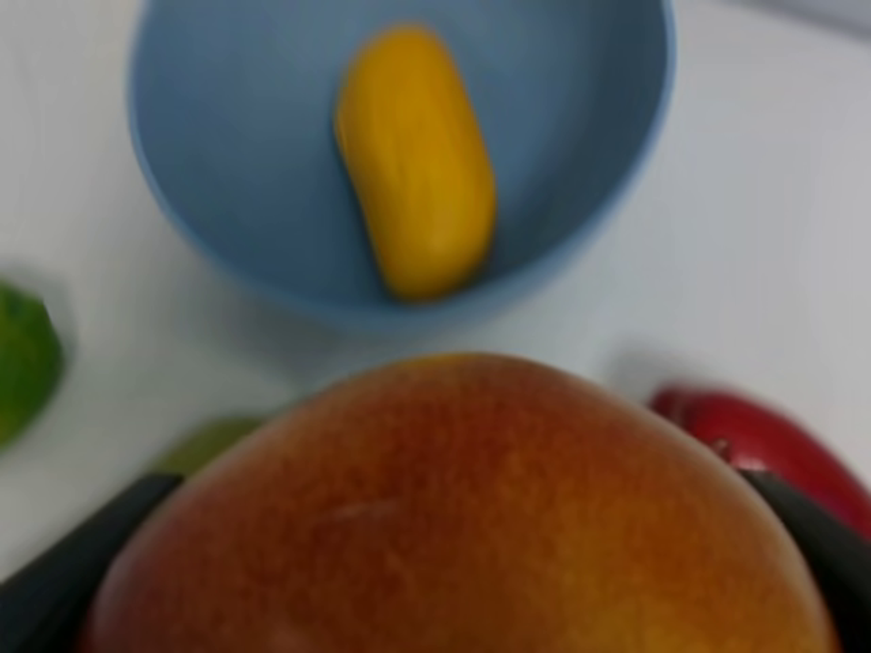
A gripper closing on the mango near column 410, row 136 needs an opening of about 5.6 cm.
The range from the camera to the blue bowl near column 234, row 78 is 35.8 cm.
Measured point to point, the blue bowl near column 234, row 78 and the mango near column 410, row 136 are 9.2 cm apart.
